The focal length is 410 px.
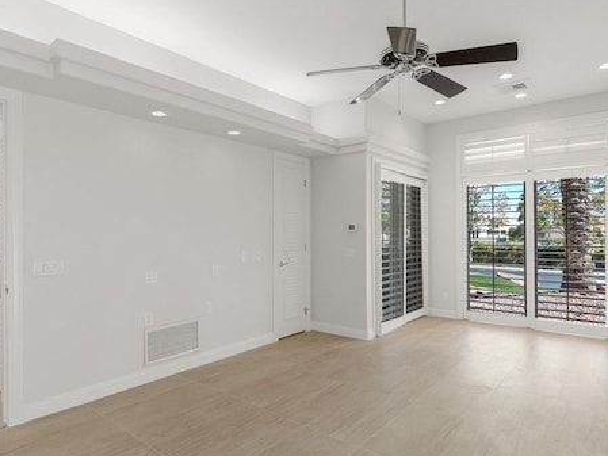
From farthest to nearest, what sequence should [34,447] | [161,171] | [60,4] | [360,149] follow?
[360,149] → [161,171] → [60,4] → [34,447]

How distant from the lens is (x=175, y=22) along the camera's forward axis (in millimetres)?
3317

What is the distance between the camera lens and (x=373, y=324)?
212 inches

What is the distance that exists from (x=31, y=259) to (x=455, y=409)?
3467mm

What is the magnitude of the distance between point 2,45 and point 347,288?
4.37m

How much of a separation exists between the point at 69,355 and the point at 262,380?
1.67 meters

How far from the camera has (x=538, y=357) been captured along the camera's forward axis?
4.61 metres

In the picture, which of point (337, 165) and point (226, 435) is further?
point (337, 165)

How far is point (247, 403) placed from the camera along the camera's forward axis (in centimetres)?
328

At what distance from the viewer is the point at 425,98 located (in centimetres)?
539

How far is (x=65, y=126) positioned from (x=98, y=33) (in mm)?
836

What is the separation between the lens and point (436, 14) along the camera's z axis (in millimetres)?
3336

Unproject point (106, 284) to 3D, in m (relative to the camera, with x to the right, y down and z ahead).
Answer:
(-1.72, 0.49, 3.43)

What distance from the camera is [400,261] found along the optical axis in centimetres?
601

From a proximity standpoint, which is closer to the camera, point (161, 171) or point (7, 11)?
point (7, 11)

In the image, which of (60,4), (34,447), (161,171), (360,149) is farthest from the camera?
(360,149)

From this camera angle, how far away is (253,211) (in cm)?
491

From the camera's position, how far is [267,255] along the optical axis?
510 cm

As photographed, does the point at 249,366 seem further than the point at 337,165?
No

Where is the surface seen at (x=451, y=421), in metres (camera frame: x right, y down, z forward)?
(1.07, 1.41, 3.05)

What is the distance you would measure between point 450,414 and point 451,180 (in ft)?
13.8

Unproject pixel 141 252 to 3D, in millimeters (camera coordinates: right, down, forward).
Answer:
(-1527, 228, 3713)

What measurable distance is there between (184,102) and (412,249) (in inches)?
166
